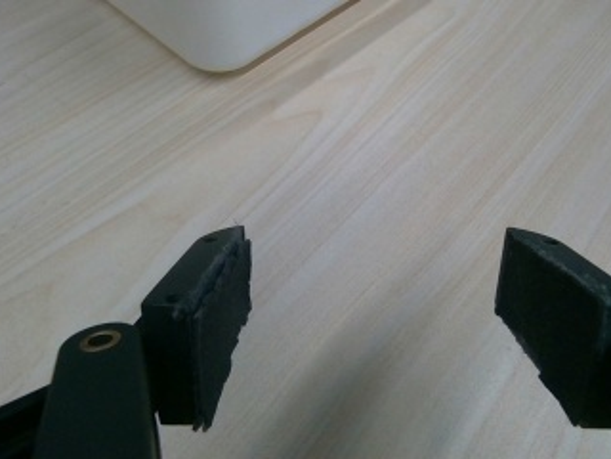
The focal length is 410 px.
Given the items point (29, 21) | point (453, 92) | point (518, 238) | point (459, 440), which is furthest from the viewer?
point (29, 21)

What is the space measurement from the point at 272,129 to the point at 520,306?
0.456 ft

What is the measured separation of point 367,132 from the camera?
0.192m

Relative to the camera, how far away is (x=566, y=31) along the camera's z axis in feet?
0.750

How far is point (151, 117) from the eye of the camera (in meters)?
0.199

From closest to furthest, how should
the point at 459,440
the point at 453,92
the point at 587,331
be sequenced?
the point at 587,331
the point at 459,440
the point at 453,92

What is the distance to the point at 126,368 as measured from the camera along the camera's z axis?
0.207 feet

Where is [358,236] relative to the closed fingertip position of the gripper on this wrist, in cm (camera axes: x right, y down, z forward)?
(0.2, -0.4, 5.4)

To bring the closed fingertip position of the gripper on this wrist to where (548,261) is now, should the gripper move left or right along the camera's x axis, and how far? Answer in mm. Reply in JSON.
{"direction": "right", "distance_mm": 29}

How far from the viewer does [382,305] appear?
15.1 centimetres

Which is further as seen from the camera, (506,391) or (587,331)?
(506,391)

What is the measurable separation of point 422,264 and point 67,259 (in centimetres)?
13.7

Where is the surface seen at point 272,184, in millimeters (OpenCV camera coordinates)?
(-14, -19, 179)

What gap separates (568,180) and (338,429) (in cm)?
14.5

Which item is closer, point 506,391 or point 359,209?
point 506,391

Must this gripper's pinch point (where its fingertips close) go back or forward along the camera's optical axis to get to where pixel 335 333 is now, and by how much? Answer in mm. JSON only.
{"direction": "forward", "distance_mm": 36}

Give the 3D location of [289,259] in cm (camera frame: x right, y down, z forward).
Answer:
(-0.6, 1.1, 16.2)

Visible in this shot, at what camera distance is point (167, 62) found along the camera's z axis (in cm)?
21.8

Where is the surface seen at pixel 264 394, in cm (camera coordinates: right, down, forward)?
(-1.3, 5.5, 13.8)

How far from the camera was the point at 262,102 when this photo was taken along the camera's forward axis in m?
0.203

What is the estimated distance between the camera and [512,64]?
21.5cm

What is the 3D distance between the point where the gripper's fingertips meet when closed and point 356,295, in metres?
0.046

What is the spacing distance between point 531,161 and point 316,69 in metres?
0.115

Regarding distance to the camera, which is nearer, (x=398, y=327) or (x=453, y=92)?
(x=398, y=327)

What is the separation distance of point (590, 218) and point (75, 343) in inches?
7.39

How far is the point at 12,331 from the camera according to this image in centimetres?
15.1
